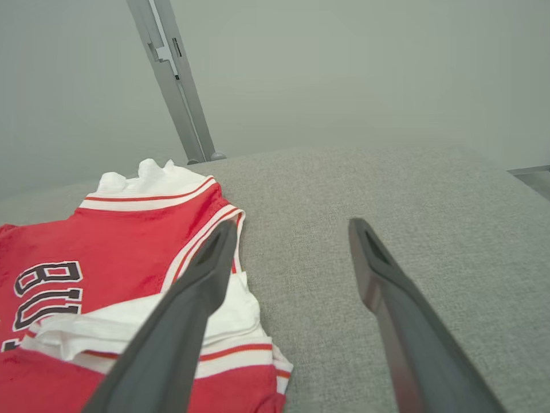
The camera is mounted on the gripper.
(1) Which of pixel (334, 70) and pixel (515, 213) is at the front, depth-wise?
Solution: pixel (515, 213)
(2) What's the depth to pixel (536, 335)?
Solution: Roughly 16.7 centimetres.
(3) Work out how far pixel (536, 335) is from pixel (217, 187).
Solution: About 28.0 centimetres, straight-line.
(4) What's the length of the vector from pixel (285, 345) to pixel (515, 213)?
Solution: Somewhere around 23.8 centimetres.
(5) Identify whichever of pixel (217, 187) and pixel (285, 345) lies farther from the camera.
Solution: Pixel (217, 187), by depth.
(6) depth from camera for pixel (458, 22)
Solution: That's 53.2 centimetres.
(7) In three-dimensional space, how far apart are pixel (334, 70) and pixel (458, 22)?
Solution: roughly 25.7 centimetres
